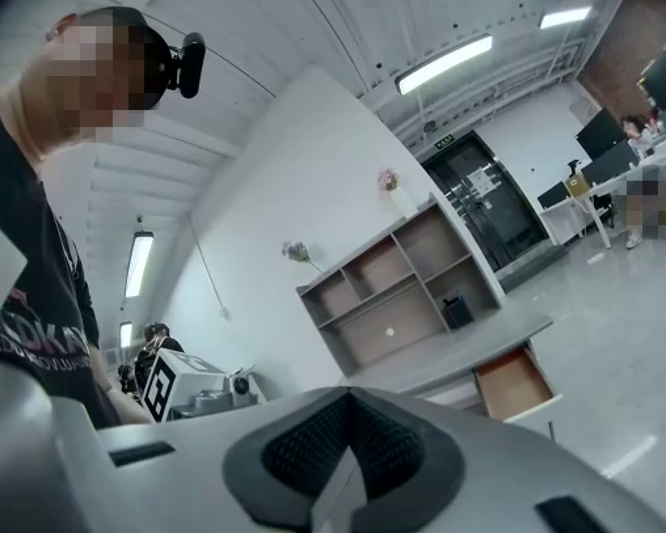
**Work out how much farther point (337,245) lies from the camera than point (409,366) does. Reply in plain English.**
The depth gap between point (409,366) and the farther point (337,245) is 45.7cm.

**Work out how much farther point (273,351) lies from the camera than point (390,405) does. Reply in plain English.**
The depth gap between point (390,405) and the farther point (273,351) is 137.0cm.

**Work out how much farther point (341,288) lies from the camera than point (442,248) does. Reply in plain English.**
The depth gap between point (442,248) and the farther point (341,288) is 26.5cm.

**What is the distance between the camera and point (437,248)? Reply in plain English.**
The scene depth at point (437,248) is 88.3cm.

